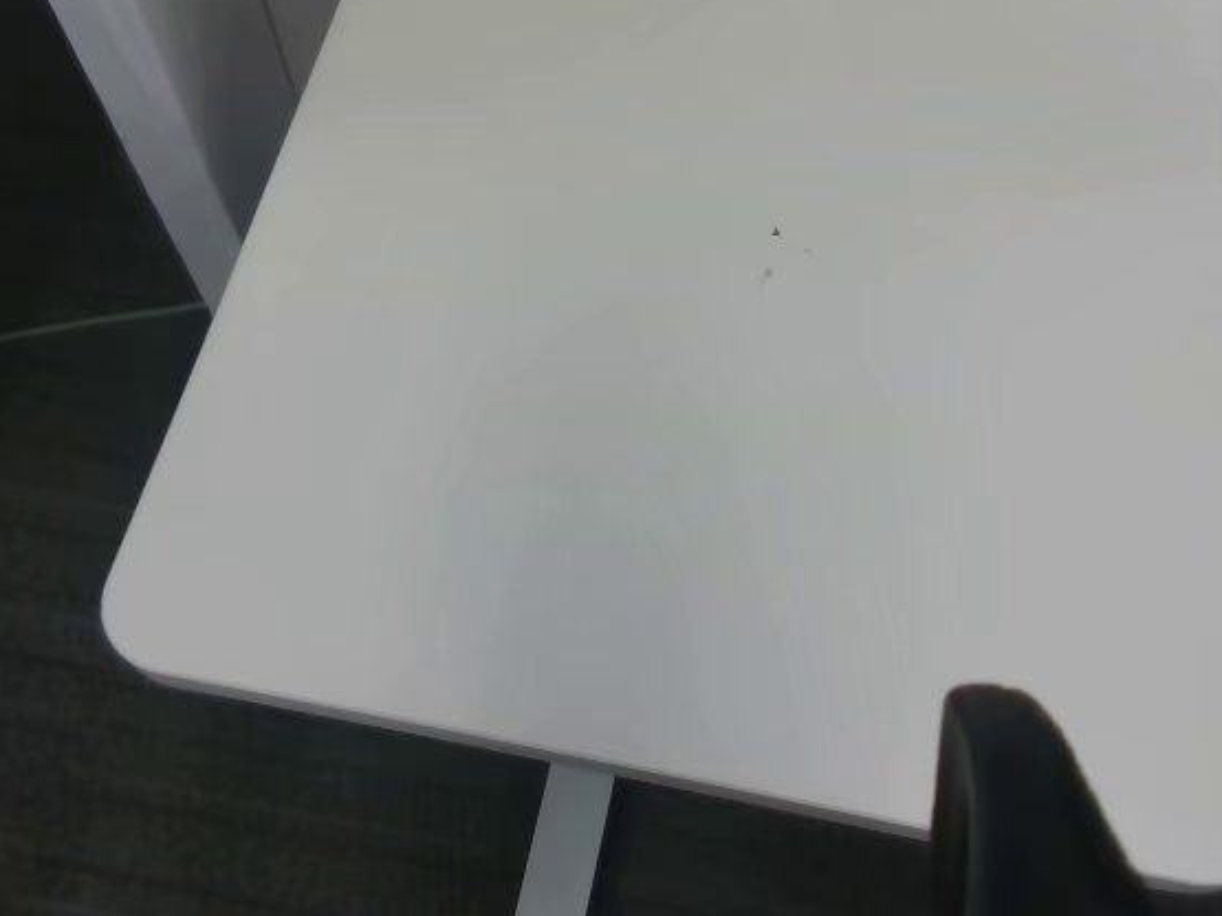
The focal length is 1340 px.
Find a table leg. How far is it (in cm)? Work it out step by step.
Pixel: (555, 888)
Edge pixels: (529, 860), (594, 874)
Size in pixels = √((594 - 529)² + (874 - 860)²) = 66 px
True size ≈ 6.7 cm
Depth = focal length · true size / size in pixels = 1340 · 6.7 / 66 = 136.0 cm
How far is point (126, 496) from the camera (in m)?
1.578
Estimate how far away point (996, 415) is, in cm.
53.5
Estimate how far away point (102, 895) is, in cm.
138.4
